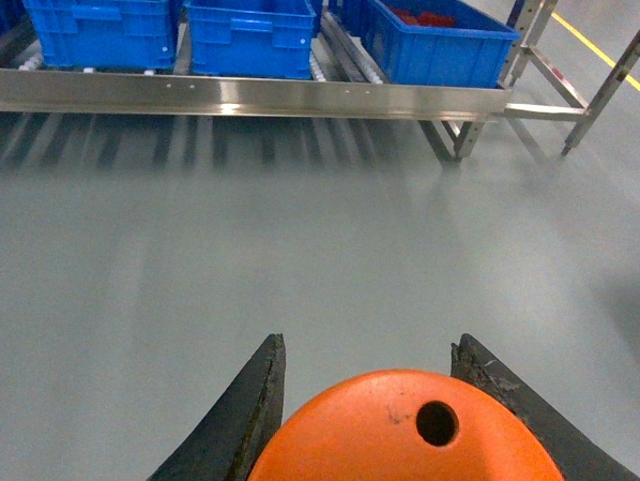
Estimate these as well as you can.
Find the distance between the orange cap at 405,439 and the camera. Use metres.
0.062 m
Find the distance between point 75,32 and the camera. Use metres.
1.089 m
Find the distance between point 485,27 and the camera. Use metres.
1.364 m
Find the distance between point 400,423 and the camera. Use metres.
0.063 m
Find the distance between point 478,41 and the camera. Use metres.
1.193 m
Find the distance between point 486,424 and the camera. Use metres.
0.073 m
